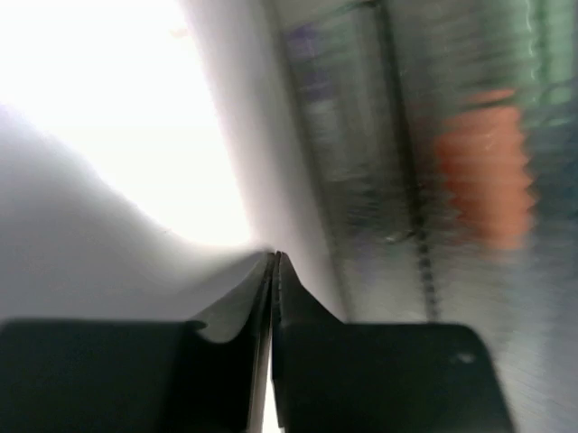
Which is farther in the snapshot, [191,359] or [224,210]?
[224,210]

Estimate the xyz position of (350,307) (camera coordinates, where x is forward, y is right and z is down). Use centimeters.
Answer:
(16.9, 2.9, 4.1)

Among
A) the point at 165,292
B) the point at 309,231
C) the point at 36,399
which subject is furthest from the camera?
the point at 309,231

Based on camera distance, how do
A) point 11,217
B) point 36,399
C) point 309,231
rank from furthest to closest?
point 309,231, point 11,217, point 36,399

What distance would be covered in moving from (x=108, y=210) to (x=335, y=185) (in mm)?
85

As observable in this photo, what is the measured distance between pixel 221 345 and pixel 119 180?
0.090 meters

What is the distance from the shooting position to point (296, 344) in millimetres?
33

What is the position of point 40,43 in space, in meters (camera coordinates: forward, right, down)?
(0.098, -0.070, -0.050)

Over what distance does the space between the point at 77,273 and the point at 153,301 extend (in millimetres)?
27

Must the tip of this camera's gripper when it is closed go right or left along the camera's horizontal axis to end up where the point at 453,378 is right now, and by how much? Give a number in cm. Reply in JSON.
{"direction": "right", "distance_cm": 2.1}

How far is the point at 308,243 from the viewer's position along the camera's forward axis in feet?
0.521

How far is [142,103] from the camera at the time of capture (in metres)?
0.114

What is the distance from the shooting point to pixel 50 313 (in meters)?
0.109

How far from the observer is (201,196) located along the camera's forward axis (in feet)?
0.426

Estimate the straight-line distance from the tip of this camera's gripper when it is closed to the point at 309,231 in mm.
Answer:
21

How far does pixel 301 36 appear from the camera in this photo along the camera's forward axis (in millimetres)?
130

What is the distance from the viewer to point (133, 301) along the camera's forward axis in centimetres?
12.2

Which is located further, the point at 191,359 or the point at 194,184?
the point at 194,184

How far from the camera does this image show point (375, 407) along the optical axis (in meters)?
0.029

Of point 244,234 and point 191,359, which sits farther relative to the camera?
point 244,234

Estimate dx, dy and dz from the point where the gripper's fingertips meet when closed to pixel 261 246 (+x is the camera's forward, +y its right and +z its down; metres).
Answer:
(-0.003, -0.005, -0.006)

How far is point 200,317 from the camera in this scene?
8.2 cm

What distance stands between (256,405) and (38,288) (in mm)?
78

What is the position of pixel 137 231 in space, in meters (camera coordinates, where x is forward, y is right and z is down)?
(0.120, -0.051, 0.003)

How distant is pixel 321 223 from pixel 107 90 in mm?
96
